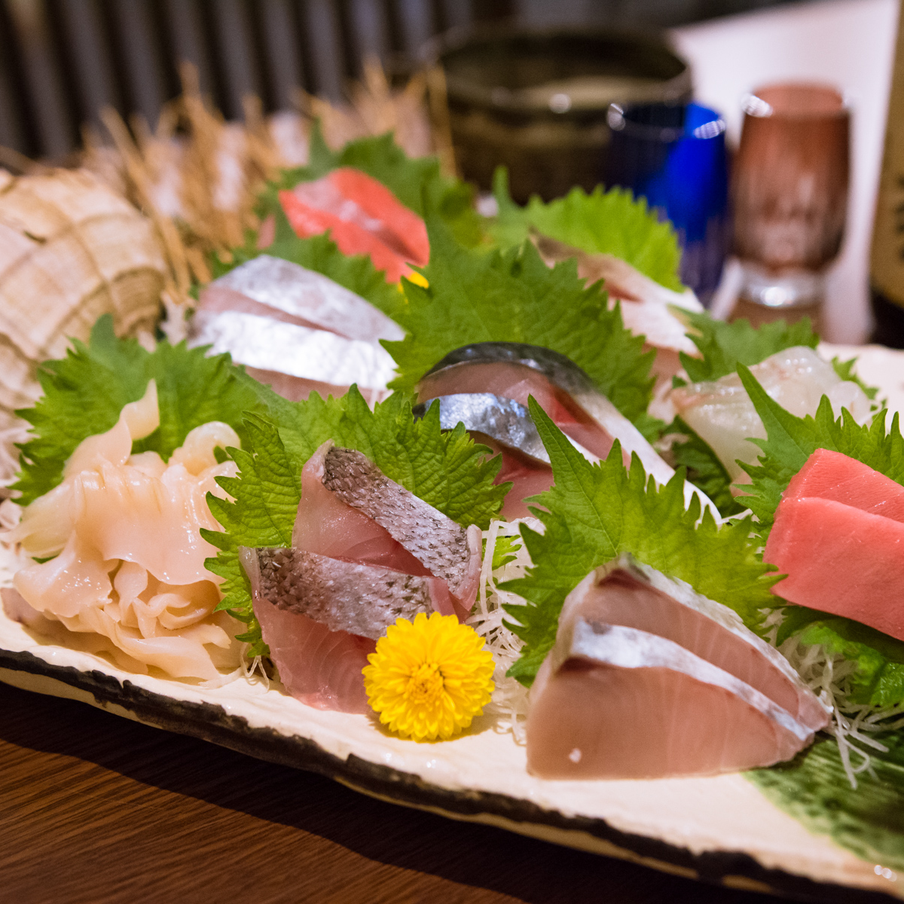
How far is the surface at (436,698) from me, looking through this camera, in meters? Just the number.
0.286
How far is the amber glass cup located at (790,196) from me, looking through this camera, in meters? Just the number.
0.457
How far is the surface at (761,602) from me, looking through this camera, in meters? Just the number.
0.301
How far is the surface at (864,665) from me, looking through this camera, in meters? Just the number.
0.295
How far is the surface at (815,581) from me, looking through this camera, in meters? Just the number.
0.296
